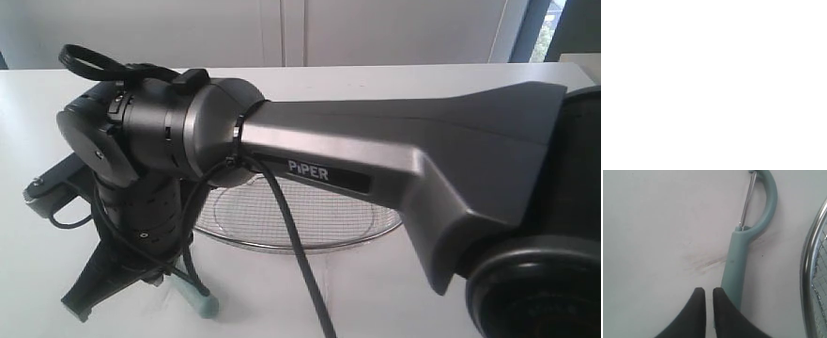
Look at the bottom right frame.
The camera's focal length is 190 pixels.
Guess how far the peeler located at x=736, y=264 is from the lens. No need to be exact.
17 cm

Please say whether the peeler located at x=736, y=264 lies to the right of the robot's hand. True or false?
true

